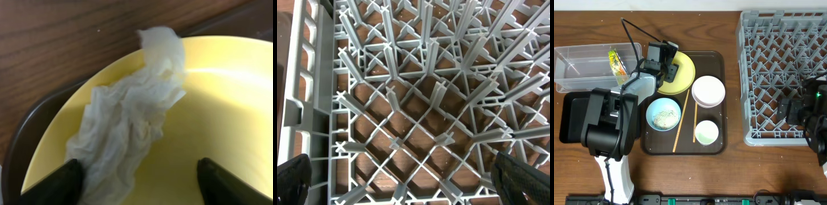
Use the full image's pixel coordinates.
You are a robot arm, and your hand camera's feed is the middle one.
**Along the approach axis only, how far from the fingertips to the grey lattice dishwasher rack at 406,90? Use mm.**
193 mm

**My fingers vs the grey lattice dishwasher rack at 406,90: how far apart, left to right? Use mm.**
Right by 10 mm

